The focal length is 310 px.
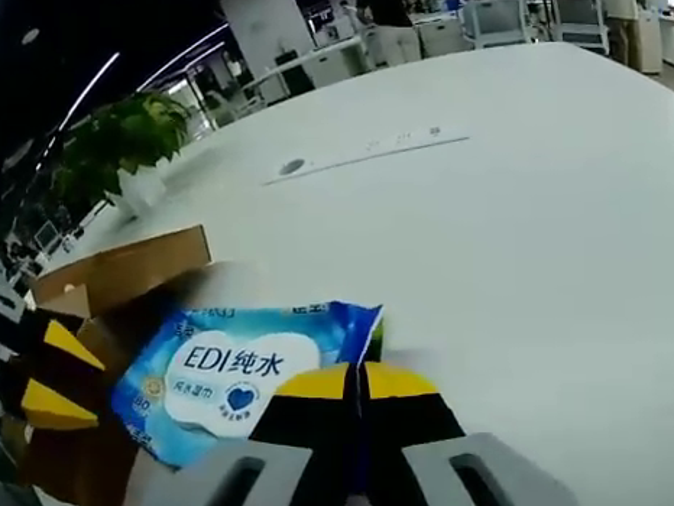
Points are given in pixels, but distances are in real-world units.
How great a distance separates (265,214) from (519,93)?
1.382 feet

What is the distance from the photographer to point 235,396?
14.0 cm

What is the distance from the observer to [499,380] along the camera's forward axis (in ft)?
0.440

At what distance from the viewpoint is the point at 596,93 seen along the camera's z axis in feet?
0.953

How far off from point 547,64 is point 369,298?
2.064 feet

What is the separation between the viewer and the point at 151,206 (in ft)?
2.090

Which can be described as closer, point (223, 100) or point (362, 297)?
point (362, 297)

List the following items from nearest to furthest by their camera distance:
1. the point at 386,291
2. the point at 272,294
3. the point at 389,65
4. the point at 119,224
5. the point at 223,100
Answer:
the point at 386,291 < the point at 272,294 < the point at 119,224 < the point at 389,65 < the point at 223,100

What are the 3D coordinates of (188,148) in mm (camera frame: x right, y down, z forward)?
(-587, -398, 1043)

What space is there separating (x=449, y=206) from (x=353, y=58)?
3.119 m

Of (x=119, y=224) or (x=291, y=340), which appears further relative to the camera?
(x=119, y=224)

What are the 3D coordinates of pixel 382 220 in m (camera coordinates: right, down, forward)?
(0.040, -0.029, 0.267)

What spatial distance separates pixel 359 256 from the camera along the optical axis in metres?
0.245

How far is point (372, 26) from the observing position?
204.3 centimetres

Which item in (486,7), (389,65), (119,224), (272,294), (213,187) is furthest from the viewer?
(389,65)

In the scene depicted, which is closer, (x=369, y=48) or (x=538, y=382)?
(x=538, y=382)

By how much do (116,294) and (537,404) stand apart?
0.286m

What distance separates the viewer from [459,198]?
0.816 feet

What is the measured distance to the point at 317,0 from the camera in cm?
467.1

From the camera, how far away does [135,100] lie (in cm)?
51.0

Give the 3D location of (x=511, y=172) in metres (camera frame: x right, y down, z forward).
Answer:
(0.163, -0.073, 0.245)

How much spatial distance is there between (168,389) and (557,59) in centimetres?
83.1
